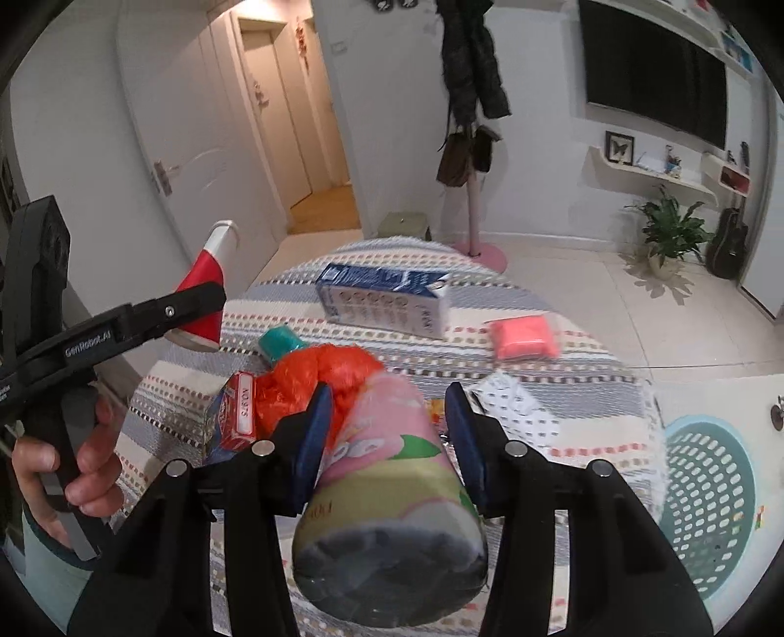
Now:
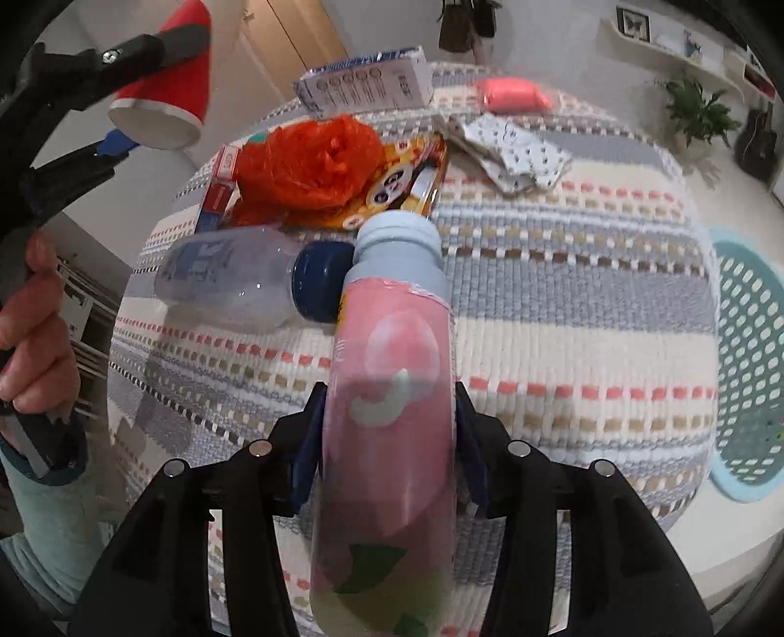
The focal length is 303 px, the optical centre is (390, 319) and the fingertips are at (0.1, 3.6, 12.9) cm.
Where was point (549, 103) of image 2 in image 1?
[553, 347]
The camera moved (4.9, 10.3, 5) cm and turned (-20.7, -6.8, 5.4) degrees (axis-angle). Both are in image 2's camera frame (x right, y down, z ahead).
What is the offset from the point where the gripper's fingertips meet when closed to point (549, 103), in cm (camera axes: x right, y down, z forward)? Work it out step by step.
Match in image 1: (553, 347)
Lens distortion: too large to triangulate
Depth by eye ≈ 17.3 cm
Right of the camera ≈ 12.8 cm
Down from the camera ≈ -17.5 cm
Offset = (right, down, depth) − fingertips = (12.8, -17.5, 17.3) − (0.1, 3.6, 12.9) = (12.7, -21.1, 4.4) cm
Between the fingers? no
